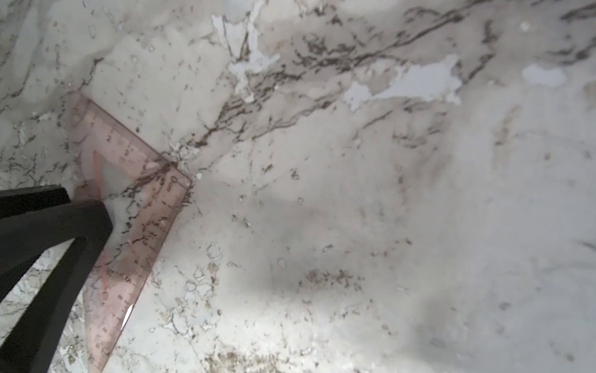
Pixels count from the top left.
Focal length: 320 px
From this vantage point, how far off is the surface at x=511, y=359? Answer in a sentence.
Its depth is about 9.9cm.

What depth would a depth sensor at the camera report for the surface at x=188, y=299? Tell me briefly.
Somewhere near 12.8cm.

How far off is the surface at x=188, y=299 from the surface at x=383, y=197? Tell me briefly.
About 8.6cm apart.

